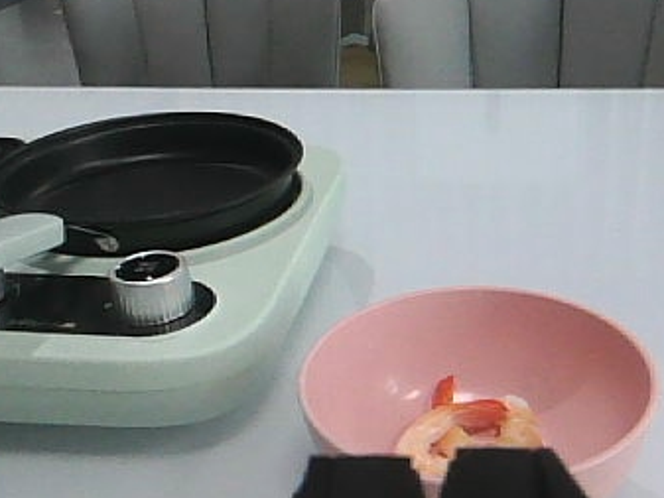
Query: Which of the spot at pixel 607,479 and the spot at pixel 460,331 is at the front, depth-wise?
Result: spot at pixel 607,479
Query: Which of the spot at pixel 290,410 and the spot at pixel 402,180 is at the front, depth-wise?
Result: spot at pixel 290,410
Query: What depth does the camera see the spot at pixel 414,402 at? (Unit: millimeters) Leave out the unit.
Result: 404
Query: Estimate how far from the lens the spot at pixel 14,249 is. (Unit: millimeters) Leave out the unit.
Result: 396
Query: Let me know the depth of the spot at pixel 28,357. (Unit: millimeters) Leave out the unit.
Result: 390
